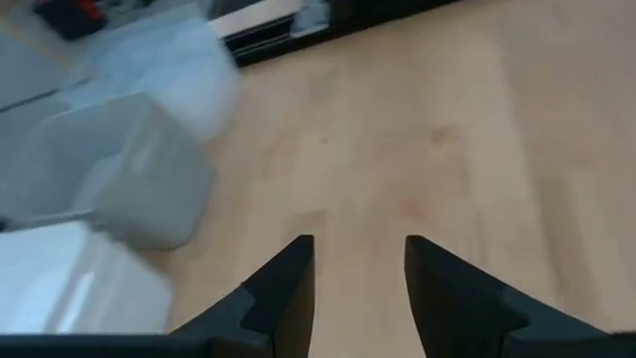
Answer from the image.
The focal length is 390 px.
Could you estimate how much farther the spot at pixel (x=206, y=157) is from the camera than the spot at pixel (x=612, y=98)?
15.9 cm.

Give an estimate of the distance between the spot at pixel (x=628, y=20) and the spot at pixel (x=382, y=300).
36.1 cm.

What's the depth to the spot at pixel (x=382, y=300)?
32.3 cm.

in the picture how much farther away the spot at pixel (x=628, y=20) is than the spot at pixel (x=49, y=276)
5.8 cm.

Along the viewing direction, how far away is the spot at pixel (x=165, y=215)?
42.1 cm.

